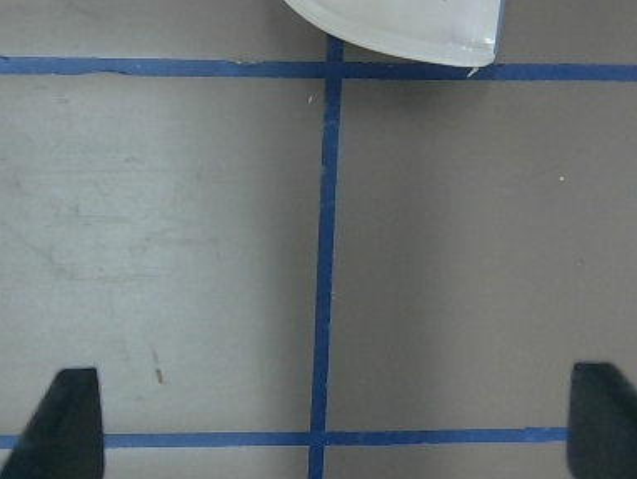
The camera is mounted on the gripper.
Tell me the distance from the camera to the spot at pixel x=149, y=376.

It's about 50 centimetres away.

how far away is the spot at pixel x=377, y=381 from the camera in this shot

About 51 centimetres.

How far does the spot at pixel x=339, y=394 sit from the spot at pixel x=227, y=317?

About 9 centimetres apart.

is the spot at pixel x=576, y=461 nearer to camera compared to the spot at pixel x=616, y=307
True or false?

true

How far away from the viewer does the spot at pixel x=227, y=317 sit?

Looks like 49 centimetres.

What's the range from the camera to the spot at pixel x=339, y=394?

Somewhere near 51 centimetres.

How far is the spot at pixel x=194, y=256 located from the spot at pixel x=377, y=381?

roughly 14 centimetres

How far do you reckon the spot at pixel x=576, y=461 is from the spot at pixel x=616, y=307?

Roughly 40 centimetres in a straight line.

